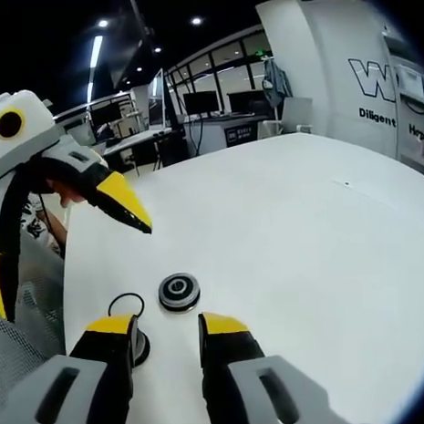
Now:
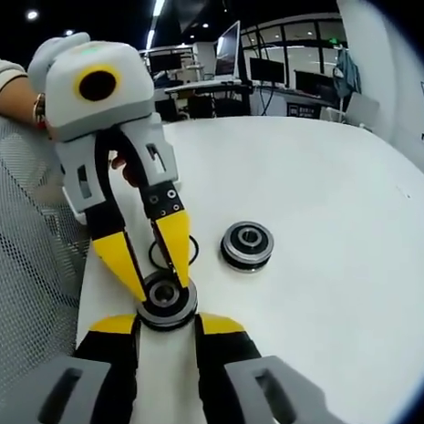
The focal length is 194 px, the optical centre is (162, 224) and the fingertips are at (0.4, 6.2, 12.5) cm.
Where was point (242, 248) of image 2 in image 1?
[174, 296]
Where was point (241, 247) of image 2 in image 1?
[173, 295]
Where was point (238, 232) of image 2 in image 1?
[168, 285]
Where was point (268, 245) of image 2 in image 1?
[193, 289]
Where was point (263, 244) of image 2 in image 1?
[189, 289]
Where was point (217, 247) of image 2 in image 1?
[157, 298]
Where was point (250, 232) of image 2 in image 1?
[177, 282]
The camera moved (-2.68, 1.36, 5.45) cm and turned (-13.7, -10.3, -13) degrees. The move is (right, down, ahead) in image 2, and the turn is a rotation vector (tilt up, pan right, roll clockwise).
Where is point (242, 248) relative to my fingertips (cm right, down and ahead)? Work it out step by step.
Match in image 1: (174, 296)
Lens distortion: too large to triangulate
Depth ≈ 13.6 cm
Right of the camera ≈ 6.0 cm
Down from the camera ≈ 1.8 cm
Offset = (right, down, depth) − fingertips = (6.0, 1.8, 13.6) − (0.4, 6.2, 12.5) = (5.6, -4.4, 1.1) cm
Would closing now pinch that exact spot? no
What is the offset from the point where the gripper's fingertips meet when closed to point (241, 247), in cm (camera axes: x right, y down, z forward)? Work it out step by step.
Match in image 1: (173, 295)
Lens distortion: too large to triangulate
Depth ≈ 13.7 cm
Right of the camera ≈ 5.9 cm
Down from the camera ≈ 1.7 cm
Offset = (right, down, depth) − fingertips = (5.9, 1.7, 13.7) − (0.4, 6.2, 12.5) = (5.5, -4.5, 1.2) cm
Would closing now pinch that exact spot? no
